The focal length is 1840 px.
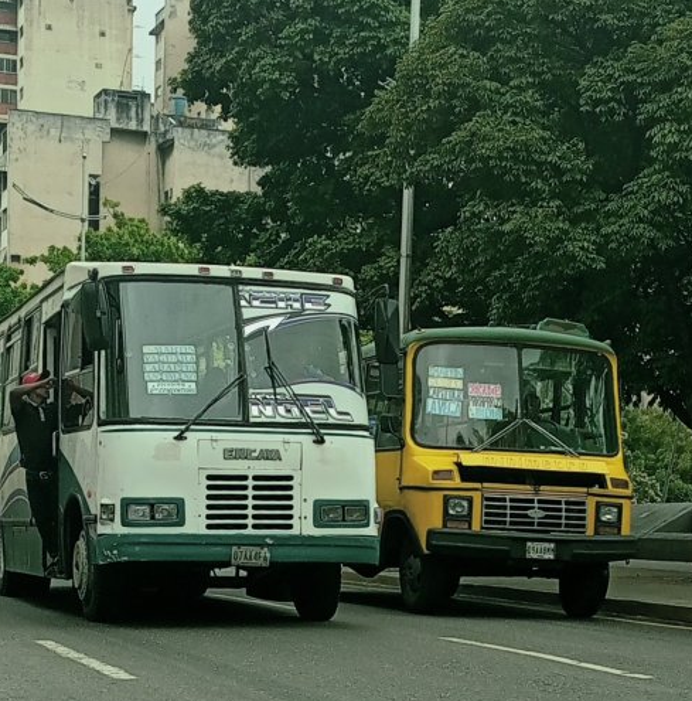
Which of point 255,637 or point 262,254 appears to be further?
point 262,254

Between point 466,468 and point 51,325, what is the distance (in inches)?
167

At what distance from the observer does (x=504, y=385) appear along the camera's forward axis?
18.4 metres

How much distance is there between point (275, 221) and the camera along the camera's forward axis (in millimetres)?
38177

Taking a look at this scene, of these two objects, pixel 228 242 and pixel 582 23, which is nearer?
pixel 582 23

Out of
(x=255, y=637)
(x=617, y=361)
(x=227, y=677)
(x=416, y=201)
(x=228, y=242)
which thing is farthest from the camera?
(x=228, y=242)

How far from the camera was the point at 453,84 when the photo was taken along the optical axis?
22.7 m

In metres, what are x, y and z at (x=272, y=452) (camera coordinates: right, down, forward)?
(-0.61, 0.85, 15.27)

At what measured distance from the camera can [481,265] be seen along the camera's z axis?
22.3 m

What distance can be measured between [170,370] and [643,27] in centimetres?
937

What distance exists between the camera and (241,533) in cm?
1512

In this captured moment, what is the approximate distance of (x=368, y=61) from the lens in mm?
35635

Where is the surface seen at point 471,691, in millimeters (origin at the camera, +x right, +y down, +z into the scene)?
(729, 1976, 10681)

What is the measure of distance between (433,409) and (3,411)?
4948 mm

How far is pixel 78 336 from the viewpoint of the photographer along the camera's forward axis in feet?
53.0

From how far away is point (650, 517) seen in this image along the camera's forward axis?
3443cm

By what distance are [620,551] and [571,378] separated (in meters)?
1.89

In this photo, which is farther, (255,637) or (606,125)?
(606,125)

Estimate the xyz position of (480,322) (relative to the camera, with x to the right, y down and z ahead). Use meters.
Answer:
(2.26, -0.48, 31.04)

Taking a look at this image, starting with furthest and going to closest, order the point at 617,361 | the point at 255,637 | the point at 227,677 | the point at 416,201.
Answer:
the point at 416,201
the point at 617,361
the point at 255,637
the point at 227,677

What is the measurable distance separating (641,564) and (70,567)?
15.7 metres

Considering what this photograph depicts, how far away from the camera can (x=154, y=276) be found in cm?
1552

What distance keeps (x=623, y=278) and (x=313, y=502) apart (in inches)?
301
